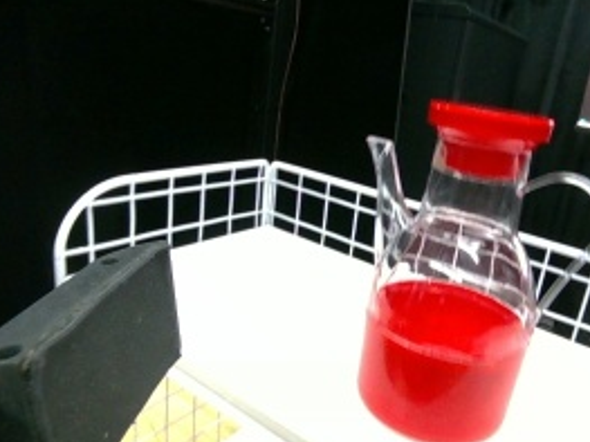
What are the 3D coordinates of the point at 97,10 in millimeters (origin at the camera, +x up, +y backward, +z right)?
(466, -1150, -429)

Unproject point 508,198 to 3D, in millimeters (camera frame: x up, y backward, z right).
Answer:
(8, -159, 73)

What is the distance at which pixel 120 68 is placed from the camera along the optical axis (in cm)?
122.9

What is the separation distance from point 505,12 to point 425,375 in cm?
205.0

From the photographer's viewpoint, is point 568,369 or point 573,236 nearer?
point 568,369

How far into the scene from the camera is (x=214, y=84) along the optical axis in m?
1.418

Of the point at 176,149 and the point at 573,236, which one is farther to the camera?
the point at 573,236

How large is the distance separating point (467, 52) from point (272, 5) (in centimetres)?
58.9

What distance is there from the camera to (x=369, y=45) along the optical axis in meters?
1.312

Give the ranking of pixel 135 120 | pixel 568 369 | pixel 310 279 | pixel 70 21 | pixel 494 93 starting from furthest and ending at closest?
1. pixel 494 93
2. pixel 135 120
3. pixel 70 21
4. pixel 310 279
5. pixel 568 369

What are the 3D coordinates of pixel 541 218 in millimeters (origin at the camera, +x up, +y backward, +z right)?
(9, -1759, 947)

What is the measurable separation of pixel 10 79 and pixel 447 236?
1153mm

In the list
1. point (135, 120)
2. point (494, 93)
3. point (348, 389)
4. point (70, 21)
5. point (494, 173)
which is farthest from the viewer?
point (494, 93)

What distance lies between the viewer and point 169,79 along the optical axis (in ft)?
4.339

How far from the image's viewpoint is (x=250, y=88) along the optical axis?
150.8 cm

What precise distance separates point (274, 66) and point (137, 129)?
0.422 metres

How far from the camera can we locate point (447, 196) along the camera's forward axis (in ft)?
0.539

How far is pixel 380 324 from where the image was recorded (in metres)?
0.177

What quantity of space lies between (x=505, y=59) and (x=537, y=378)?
1.719 meters

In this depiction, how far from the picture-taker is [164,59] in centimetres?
129.8

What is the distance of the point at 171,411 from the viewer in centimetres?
47.8

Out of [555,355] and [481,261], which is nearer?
[481,261]

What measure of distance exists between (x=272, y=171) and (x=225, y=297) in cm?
13.1
